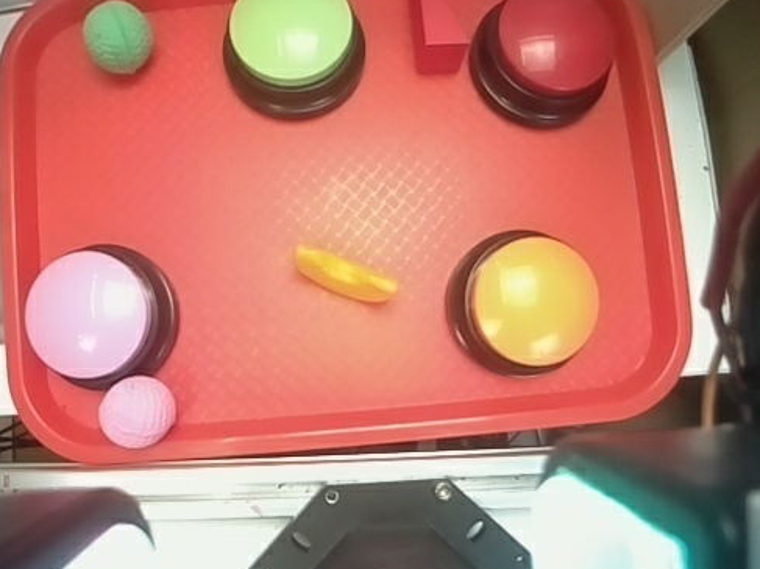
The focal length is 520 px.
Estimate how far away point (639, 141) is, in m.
0.320
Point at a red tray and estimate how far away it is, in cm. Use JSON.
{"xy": [662, 222], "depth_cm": 31.2}
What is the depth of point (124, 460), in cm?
29.6
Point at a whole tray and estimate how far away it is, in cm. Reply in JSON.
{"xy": [342, 385], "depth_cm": 31.3}
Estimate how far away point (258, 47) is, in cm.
28.8
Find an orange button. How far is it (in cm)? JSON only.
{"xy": [534, 300], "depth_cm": 28.1}
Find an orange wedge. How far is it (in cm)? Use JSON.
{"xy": [345, 275], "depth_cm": 29.4}
